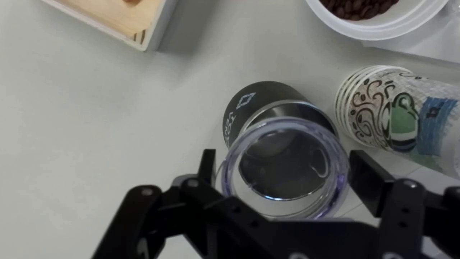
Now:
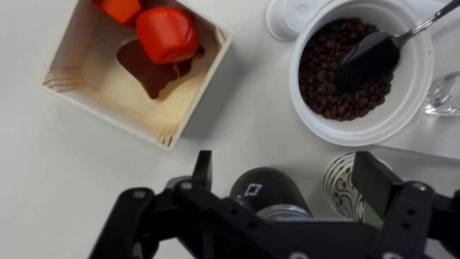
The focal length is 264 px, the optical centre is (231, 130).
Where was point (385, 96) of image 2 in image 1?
out of view
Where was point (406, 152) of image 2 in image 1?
[434, 65]
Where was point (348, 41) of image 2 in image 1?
out of view
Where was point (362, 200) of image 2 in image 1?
[387, 106]
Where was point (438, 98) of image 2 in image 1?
out of view
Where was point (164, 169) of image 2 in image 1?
[146, 95]
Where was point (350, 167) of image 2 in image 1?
[368, 78]
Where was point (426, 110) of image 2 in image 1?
[458, 10]
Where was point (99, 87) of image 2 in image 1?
out of view
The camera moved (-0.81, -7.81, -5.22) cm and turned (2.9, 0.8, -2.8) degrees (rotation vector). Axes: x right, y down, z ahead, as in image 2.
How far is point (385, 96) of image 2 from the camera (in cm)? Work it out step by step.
In image 1: out of view, so can't triangulate
Estimated depth ≈ 31.2 cm
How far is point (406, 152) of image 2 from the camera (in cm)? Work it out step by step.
In image 1: (434, 65)
Lens distortion: small
Corrected for the turn = (434, 65) rotated by (-2.9, -0.8, 2.8) degrees = (429, 89)
Shift in y = 89 - 152 = -63 px
Pixels from centre = 89 - 130 = -41 px
Depth = (focal length × move down - pixels from centre × move ahead) / shift = (264 × (-7.81) - (-41) × (-5.22)) / (-63) = (-2061.84 - 214.02) / (-63) = -2275.86 / (-63) = 36.1 cm
